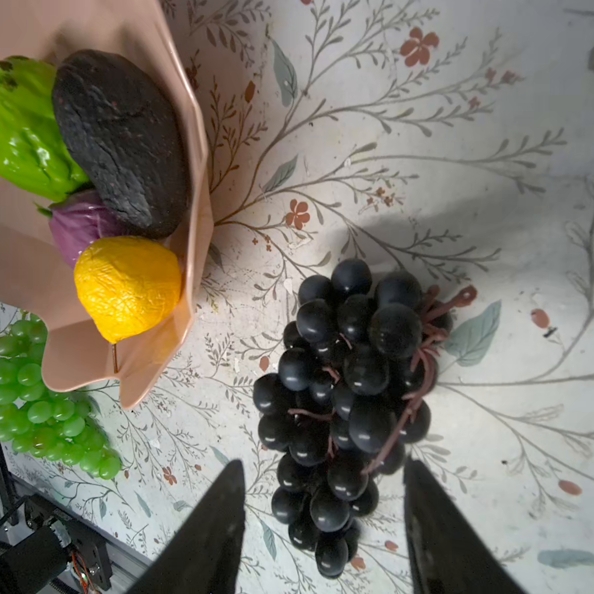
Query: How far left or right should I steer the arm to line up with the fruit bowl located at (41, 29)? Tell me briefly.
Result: From here, 18 centimeters to the left.
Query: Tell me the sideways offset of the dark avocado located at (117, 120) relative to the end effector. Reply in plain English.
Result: Roughly 11 centimeters to the left for the dark avocado located at (117, 120).
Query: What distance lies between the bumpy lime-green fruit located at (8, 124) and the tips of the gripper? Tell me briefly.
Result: roughly 23 centimeters
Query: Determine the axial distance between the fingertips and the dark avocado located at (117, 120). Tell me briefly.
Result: Around 12 centimeters to go.
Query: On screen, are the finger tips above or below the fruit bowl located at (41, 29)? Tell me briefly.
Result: The finger tips appear below the fruit bowl located at (41, 29) in the picture.
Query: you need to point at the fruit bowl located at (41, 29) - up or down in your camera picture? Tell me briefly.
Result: Go up.
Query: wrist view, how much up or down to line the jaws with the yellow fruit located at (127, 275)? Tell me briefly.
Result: Just 2 centimeters up.
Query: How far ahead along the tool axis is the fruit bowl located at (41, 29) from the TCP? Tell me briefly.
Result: That'd be 18 centimeters.
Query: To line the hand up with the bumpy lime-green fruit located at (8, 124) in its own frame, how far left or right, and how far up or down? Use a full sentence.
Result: The gripper should go 17 centimeters to the left and 8 centimeters up.
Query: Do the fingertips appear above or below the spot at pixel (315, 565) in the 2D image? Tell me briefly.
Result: In the 2D image, the fingertips are above the spot at pixel (315, 565).
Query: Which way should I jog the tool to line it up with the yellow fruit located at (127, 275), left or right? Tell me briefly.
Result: Left, judging by the image.
